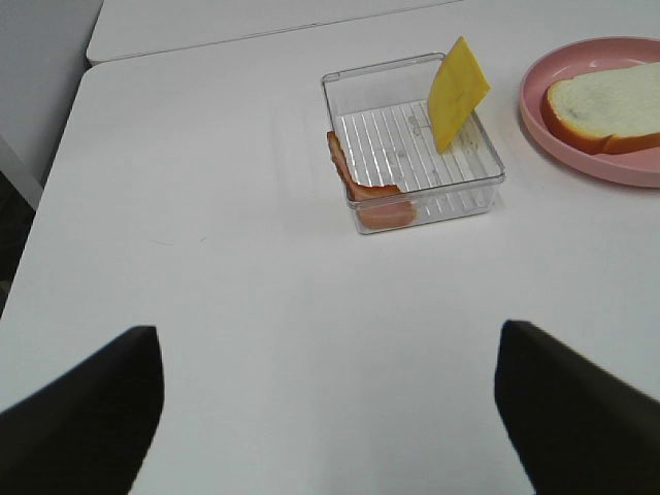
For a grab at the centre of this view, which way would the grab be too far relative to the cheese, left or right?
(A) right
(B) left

(B)

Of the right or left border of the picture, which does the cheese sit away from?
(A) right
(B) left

(B)

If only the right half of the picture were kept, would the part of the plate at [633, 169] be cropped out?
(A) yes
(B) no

(B)

